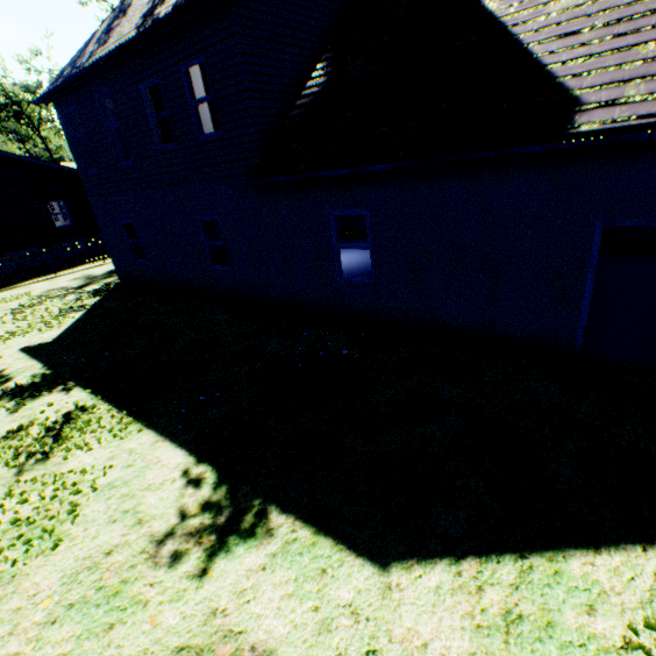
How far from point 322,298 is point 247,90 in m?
4.91

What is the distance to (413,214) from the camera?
7084mm

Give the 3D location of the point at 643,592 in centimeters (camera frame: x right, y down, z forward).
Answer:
(259, 217, 297)

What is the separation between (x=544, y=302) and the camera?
20.5 ft

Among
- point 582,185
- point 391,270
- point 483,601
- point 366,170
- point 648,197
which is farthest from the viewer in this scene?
point 391,270

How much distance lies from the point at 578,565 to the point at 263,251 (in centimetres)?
893

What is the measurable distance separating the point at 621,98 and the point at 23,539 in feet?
30.2

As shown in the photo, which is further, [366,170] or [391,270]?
[391,270]

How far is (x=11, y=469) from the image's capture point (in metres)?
5.55

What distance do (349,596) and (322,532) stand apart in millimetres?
707

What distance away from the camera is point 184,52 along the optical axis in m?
9.02

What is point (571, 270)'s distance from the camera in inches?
230

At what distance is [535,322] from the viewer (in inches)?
255

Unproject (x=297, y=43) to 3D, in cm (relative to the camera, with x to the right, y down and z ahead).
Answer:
(-74, -697, 926)

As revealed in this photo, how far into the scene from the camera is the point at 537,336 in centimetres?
654

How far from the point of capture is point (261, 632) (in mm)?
3102

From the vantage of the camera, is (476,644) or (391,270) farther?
(391,270)

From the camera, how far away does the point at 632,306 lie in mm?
7730

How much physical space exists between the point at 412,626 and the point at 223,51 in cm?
1045

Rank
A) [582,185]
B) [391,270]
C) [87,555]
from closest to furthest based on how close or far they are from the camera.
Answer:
[87,555]
[582,185]
[391,270]

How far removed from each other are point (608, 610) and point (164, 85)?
12824 mm

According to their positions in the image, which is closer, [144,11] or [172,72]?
[172,72]

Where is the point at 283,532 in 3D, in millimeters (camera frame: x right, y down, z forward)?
(-474, 2182, 3952)
